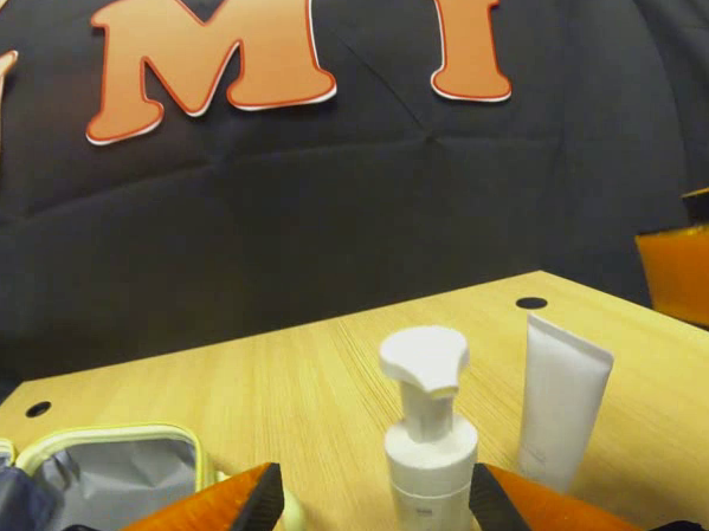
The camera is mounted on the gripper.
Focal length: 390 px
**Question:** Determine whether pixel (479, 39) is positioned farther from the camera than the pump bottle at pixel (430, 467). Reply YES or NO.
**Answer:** YES

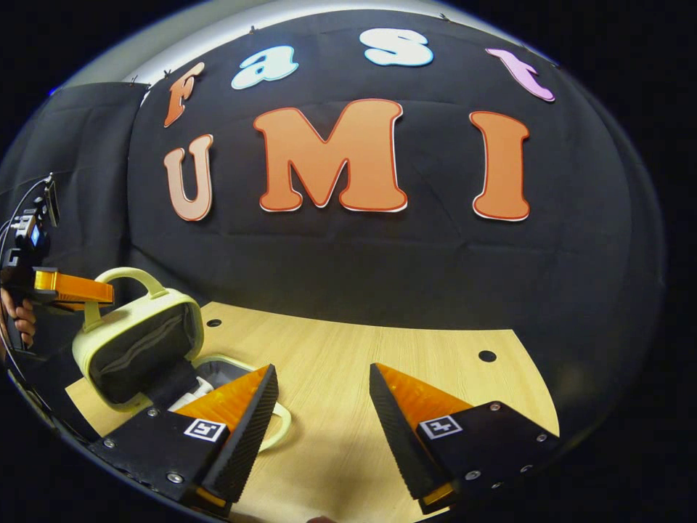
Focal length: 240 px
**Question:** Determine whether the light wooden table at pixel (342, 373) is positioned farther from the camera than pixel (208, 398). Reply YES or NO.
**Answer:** YES

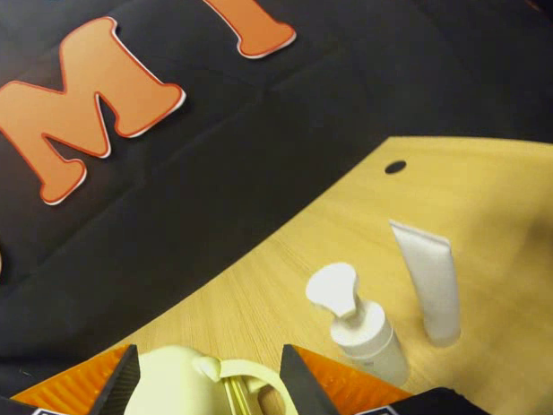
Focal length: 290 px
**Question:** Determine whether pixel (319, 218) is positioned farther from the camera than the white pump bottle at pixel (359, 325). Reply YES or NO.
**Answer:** YES

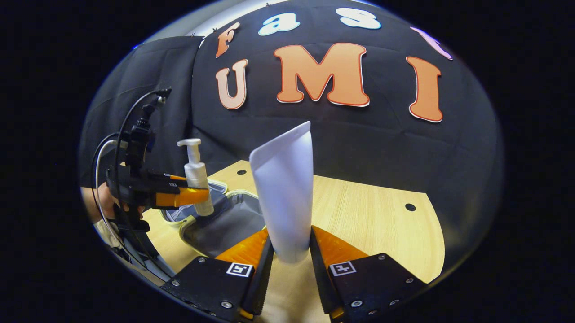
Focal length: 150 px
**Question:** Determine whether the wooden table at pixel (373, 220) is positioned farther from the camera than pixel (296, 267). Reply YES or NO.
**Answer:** YES

